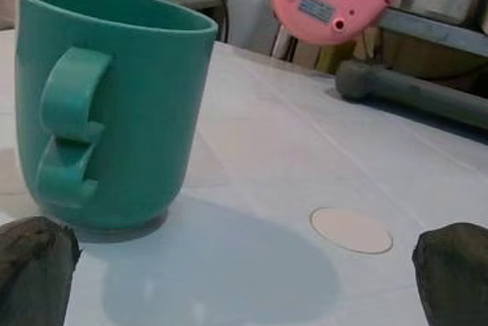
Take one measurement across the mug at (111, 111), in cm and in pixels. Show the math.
True size ≈ 7.3 cm
Endpoints: (14, 91), (193, 129)
Apparent size = √((193 - 14)² + (129 - 91)²) = 183 px
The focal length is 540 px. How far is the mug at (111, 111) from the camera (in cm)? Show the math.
Distance = focal length × true size / apparent size = 540 × 7.3 / 183 = 21.5 cm
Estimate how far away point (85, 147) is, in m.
0.184
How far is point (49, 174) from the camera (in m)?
0.181
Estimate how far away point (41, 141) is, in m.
0.207
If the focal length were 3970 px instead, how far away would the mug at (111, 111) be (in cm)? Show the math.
Distance = focal length × true size / apparent size = 3970 × 7.3 / 183 = 158.4 cm
